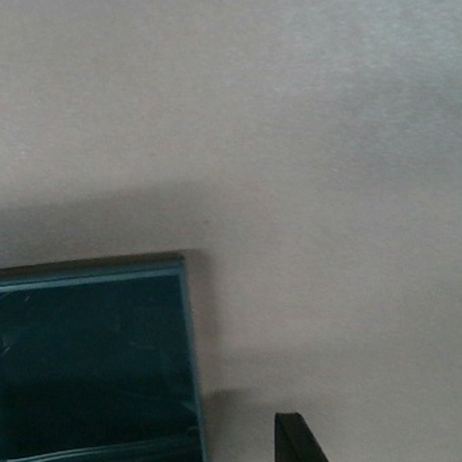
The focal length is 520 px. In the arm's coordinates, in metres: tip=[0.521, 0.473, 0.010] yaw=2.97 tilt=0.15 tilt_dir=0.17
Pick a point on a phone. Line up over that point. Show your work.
Phone: at (82, 383)
Spot straight below the gripper: (122, 424)
Gap right in the picture ≈ -0.010 m
Gap up in the picture ≈ 0.017 m
Picture right, in the arm's axes = (cos(yaw), sin(yaw)) = (cos(2.97), sin(2.97)) = (-0.985, 0.171)
Picture up, in the arm's axes = (-sin(yaw), cos(yaw)) = (-0.171, -0.985)
Move = gap right × picture right + gap up × picture up = -0.010 × (-0.985, 0.171) + 0.017 × (-0.171, -0.985) = (0.007, -0.018) m
New position = tip + move = (0.521, 0.473) + (0.007, -0.018) = (0.528, 0.455) m
Length of the move = √(0.007² + (-0.018)²) = 0.019 m
Lined up to begin with (within 0.02 m)? 0.019 < 0.02, so yes
